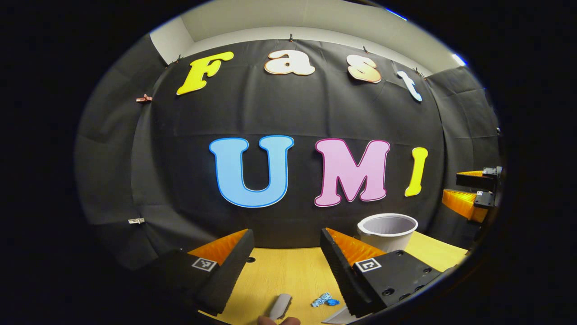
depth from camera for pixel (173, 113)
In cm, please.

Estimated at 48.3 centimeters.

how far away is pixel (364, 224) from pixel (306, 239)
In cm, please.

I'd say 28.3 centimeters.

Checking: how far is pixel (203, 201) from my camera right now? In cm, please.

I'd estimate 51.1 centimeters.

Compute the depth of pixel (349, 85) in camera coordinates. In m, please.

Estimated at 0.511 meters.

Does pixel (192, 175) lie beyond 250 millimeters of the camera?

yes

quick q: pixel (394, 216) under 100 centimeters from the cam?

yes

